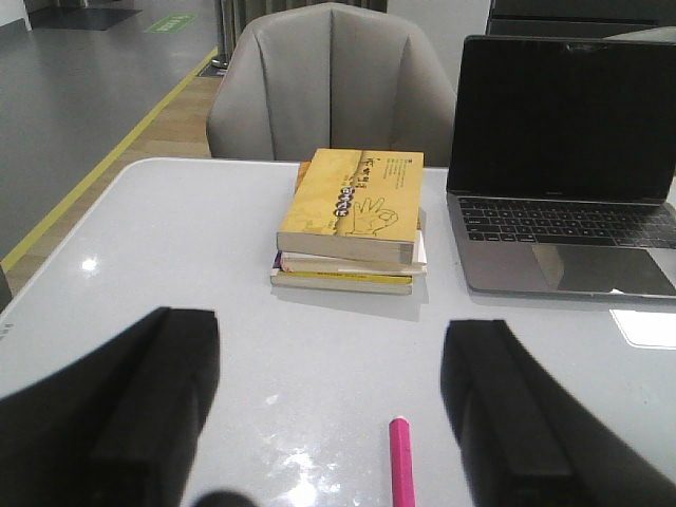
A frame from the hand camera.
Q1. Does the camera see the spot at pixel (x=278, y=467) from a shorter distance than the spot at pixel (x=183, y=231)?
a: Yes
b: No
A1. a: Yes

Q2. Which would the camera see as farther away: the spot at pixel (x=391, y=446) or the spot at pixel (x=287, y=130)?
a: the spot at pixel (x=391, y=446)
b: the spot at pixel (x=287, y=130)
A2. b: the spot at pixel (x=287, y=130)

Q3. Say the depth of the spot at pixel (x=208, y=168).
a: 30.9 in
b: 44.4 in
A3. a: 30.9 in

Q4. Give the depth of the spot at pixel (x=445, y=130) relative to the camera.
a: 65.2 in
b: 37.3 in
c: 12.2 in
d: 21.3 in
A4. b: 37.3 in

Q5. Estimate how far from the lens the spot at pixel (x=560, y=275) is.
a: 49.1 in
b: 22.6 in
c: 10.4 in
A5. b: 22.6 in

